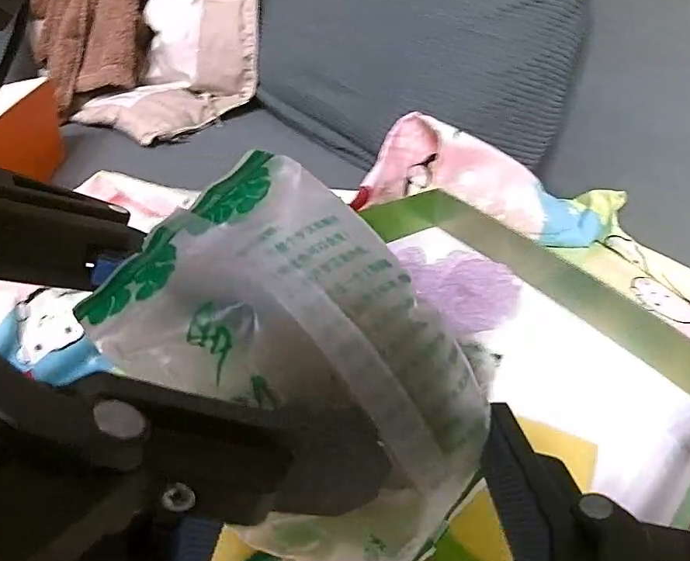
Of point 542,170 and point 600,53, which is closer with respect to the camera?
point 600,53

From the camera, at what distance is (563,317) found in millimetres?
308

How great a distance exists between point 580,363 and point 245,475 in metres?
0.306

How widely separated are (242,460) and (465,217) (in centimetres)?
32.1

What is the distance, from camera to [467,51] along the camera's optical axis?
0.415 m

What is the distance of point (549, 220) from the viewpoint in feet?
1.455

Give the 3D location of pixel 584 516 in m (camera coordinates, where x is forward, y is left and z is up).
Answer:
(0.064, -0.039, -0.039)

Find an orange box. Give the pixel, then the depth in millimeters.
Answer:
[13,133], 390 millimeters

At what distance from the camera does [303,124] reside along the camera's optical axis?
593 millimetres

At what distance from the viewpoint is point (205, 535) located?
71mm

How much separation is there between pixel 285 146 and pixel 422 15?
23.7 centimetres

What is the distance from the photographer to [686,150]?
41.2 cm

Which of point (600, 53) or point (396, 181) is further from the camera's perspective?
point (600, 53)

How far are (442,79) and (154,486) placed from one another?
460 millimetres

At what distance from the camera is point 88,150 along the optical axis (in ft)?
1.821

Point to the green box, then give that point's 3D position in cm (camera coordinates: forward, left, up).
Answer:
[595,289], at (28.2, -16.4, -0.6)

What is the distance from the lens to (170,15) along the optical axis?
23.35 inches

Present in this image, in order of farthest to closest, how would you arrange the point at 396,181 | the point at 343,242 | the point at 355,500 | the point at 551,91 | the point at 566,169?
1. the point at 566,169
2. the point at 551,91
3. the point at 396,181
4. the point at 343,242
5. the point at 355,500

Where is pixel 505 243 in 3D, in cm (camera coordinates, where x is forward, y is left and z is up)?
(33.2, -11.7, 2.7)
